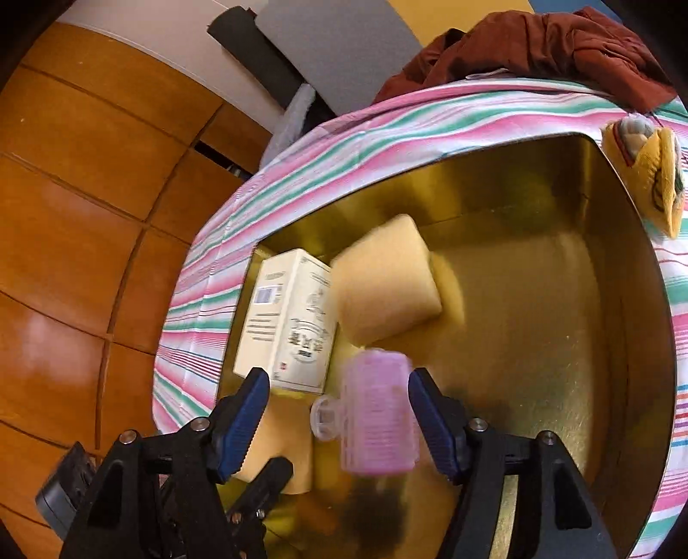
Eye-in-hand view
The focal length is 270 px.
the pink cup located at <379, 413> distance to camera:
12 cm.
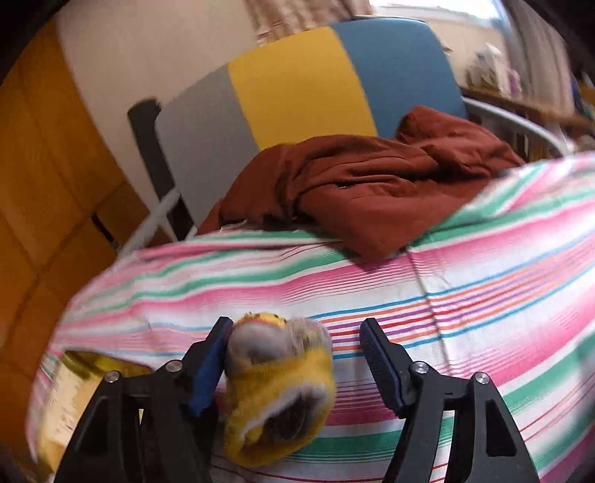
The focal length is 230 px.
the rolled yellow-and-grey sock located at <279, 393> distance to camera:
7 cm.
